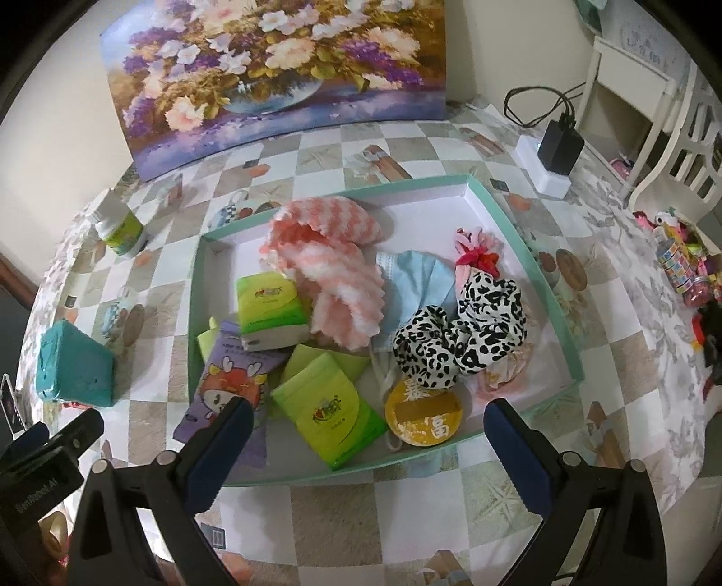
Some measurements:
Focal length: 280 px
Prompt: Between the surface at column 389, row 260 and the surface at column 279, row 394, what's the distance?
a. 5 centimeters
b. 3 centimeters
c. 13 centimeters
d. 8 centimeters
Response: c. 13 centimeters

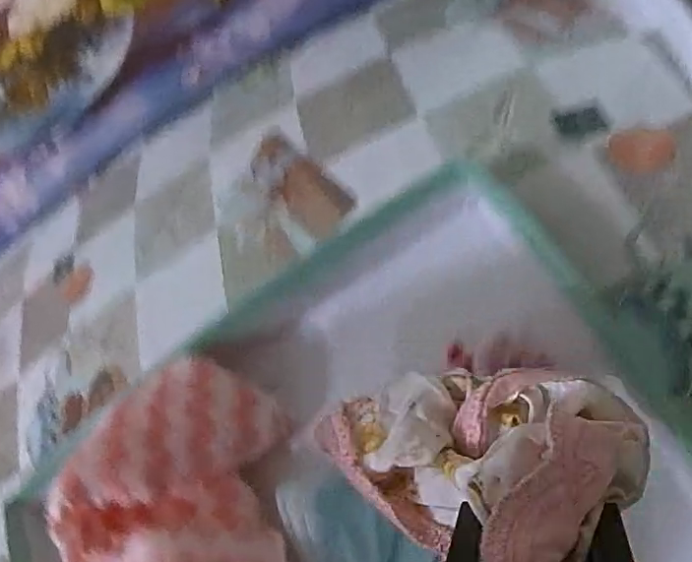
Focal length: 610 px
Prompt: Between the surface at column 254, row 479 and the surface at column 54, row 457, what's the distance?
a. 12 centimeters
b. 6 centimeters
Response: a. 12 centimeters

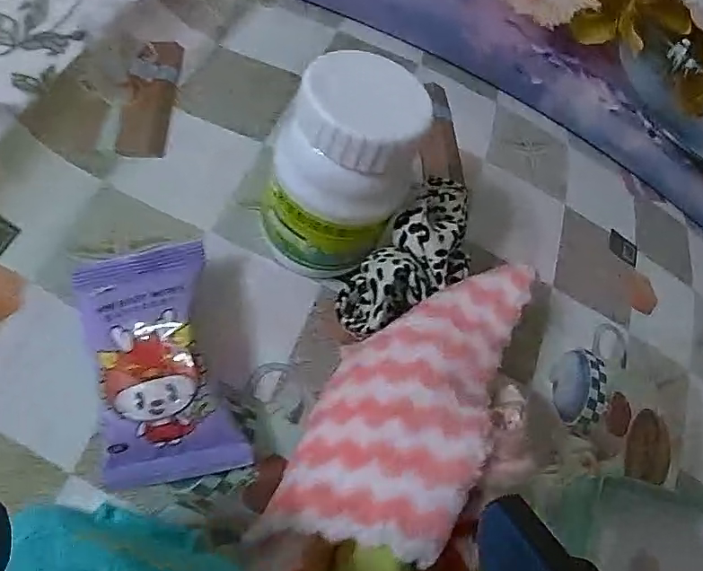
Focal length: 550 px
Prompt: Between the surface at column 698, row 446 and the surface at column 96, row 536, what's the distance?
a. 16 centimeters
b. 35 centimeters
Response: b. 35 centimeters

